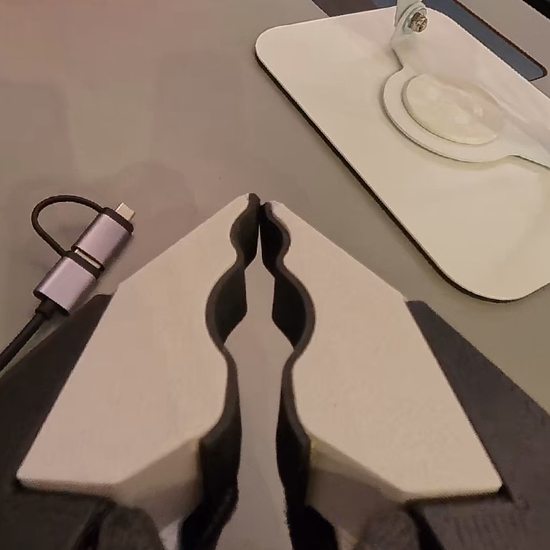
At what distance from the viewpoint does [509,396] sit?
0.079 meters

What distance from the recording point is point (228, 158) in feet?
0.862

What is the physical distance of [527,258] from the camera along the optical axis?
254 millimetres

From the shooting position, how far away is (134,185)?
0.241 m

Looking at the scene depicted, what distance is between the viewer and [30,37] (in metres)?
0.289

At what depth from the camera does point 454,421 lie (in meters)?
0.075
